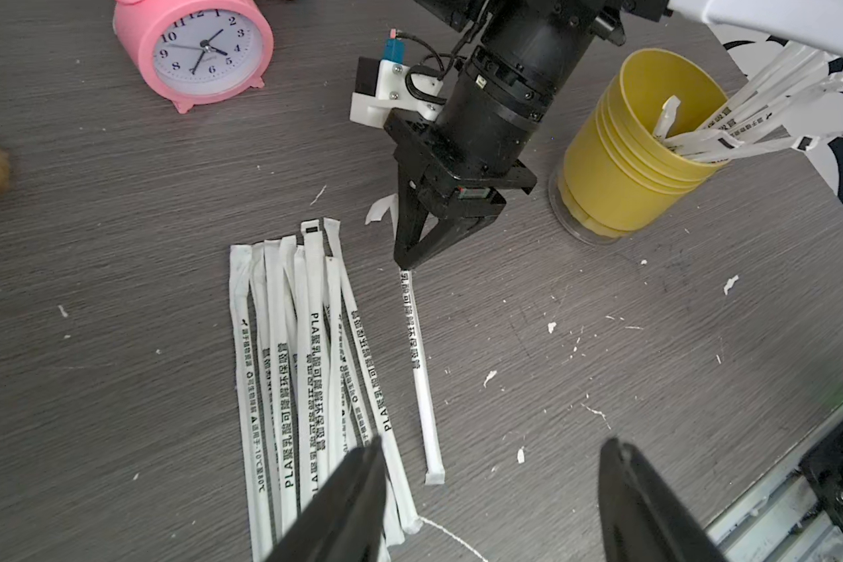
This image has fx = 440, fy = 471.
### With a horizontal ruler's zero at the left edge of the photo, which has the smaller reading, the yellow cup or the pink alarm clock?
A) the pink alarm clock B) the yellow cup
A

### To come at the pink alarm clock from its side facing away from the gripper, should you approach it from its right or left, in the camera's view?
A) left B) right
A

### Which of the yellow cup or the pink alarm clock survives longer if the picture is cropped downward from its top?
A) the pink alarm clock B) the yellow cup
B

### Would a line sliding down from the top of the photo reach the yellow cup before the pink alarm clock?
A) no B) yes
A

### Would panning the wrist camera slightly left bring the yellow cup nearer the image centre?
A) yes B) no
B

